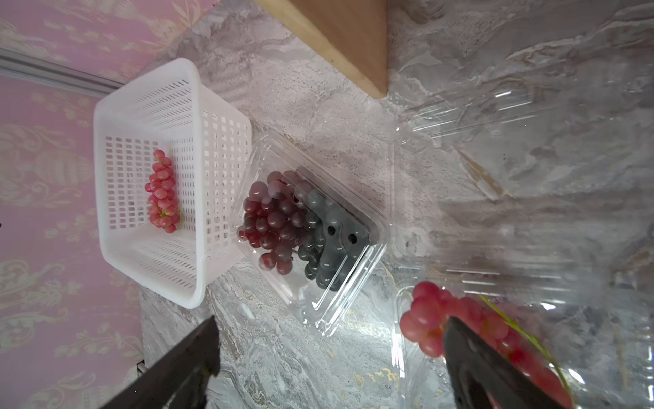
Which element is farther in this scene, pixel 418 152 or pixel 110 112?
pixel 110 112

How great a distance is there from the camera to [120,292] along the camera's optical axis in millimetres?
641

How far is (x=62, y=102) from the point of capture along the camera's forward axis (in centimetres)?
56.6

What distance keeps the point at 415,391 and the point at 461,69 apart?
296 millimetres

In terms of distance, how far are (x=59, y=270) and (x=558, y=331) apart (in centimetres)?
90.3

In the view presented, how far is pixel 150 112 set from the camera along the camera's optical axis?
389 mm

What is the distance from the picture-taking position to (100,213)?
16.84 inches

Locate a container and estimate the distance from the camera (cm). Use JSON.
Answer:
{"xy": [318, 312], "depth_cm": 29.9}

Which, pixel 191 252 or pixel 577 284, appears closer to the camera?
pixel 577 284

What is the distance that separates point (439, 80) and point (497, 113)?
56 millimetres

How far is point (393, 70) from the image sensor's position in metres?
0.233

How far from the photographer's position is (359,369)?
27.2 cm

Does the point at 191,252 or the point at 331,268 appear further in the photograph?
the point at 191,252

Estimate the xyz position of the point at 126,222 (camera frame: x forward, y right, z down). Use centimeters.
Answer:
(45.7, -39.8, 4.1)

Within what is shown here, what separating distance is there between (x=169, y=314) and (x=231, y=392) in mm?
239

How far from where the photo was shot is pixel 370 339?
0.263 meters

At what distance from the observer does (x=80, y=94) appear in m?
0.591

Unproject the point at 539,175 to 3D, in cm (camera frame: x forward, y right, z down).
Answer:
(17.8, 16.5, -1.8)
